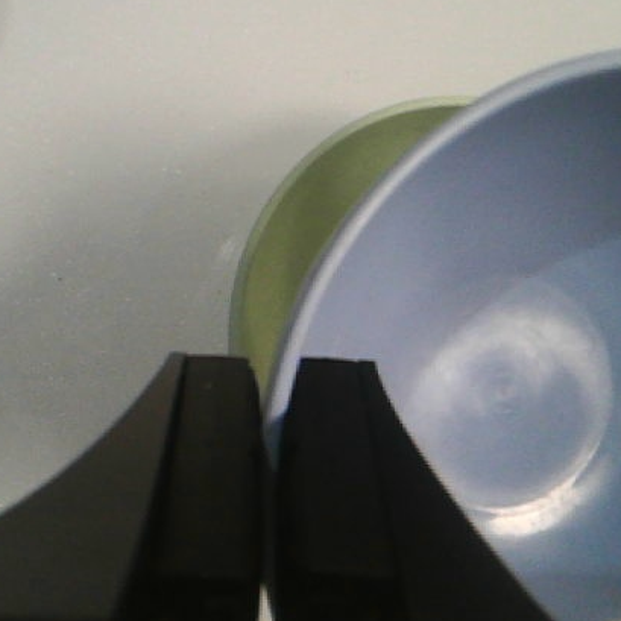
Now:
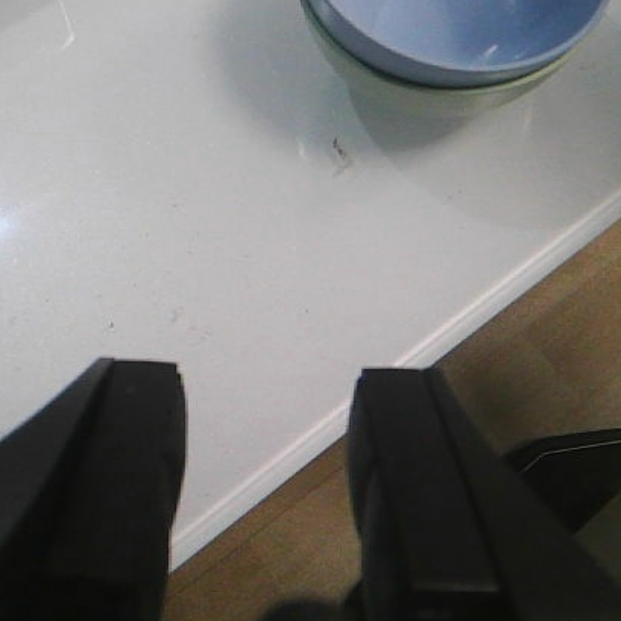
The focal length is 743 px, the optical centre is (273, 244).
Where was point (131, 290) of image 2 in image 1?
out of view
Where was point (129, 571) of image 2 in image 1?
on the gripper
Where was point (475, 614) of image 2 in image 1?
on the gripper
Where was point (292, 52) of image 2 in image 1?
[206, 326]
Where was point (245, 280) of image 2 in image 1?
out of view
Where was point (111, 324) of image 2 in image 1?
out of view
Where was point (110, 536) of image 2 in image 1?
on the gripper
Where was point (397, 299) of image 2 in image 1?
out of view
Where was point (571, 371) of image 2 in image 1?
hidden
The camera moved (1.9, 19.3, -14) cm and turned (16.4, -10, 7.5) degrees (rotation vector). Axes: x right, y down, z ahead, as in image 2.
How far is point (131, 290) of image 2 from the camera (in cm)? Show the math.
In image 1: out of view, so can't triangulate
Depth by eye ≈ 32.8 cm
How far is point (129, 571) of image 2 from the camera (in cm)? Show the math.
In image 1: it moves with the camera, so can't triangulate
Depth by eye ≈ 7.3 cm
